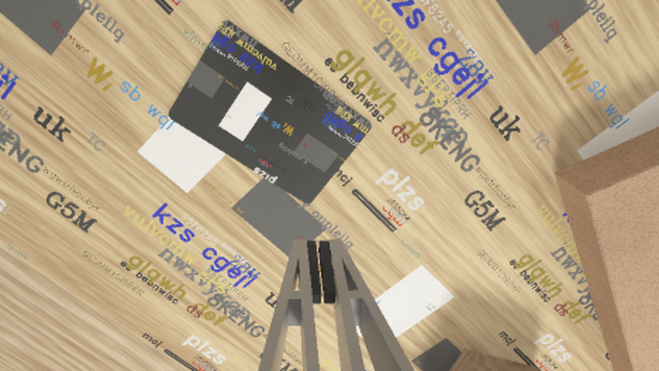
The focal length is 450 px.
Along the tool axis, the card sits beyond the tool tip by 112 millimetres.
Aligning the TCP with the card requires a shift to the left.
Pixel [624, 237] is at a depth of 217 millimetres.
Measured left/right from the fingertips, pixel [624, 237] sits 159 millimetres right.
